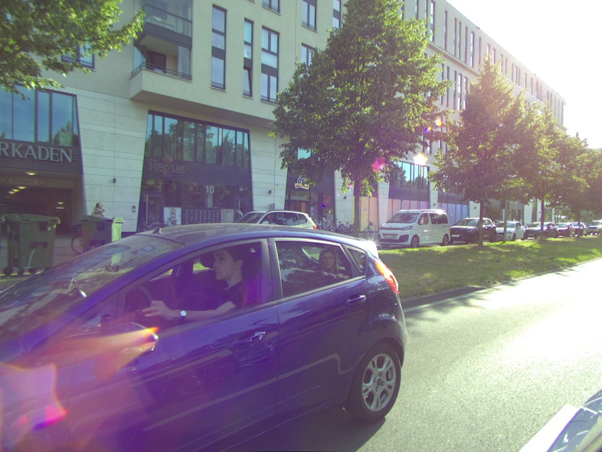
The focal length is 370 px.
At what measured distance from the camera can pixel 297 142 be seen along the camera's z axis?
39.4 feet

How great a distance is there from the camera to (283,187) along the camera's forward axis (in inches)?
1070

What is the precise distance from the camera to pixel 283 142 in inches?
463

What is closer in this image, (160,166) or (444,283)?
(444,283)

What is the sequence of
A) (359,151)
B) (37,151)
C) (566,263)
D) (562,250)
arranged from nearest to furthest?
(359,151)
(566,263)
(37,151)
(562,250)

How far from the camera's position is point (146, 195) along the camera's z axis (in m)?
20.7

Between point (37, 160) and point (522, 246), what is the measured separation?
80.7 ft

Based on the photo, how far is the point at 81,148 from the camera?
18422mm

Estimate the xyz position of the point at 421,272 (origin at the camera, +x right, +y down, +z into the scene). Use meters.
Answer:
(3.32, 1.23, 10.35)

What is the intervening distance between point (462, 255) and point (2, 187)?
27.7m

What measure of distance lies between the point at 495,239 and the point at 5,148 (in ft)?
90.4

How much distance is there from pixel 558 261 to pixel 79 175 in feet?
75.4

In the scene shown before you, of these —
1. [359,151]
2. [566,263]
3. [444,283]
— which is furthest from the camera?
[566,263]

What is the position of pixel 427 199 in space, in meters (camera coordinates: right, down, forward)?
(13.86, -2.78, 41.13)

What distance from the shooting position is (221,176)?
2399 centimetres

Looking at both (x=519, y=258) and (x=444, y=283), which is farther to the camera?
(x=519, y=258)

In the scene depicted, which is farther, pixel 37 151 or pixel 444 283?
pixel 37 151

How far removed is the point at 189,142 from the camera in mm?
22377

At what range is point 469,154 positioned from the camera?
755 inches

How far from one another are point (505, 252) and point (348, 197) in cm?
1613

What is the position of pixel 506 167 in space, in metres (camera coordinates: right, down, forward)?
(9.26, -2.55, 17.05)

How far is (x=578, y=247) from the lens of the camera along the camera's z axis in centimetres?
2093

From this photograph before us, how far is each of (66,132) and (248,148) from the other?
10.7 meters
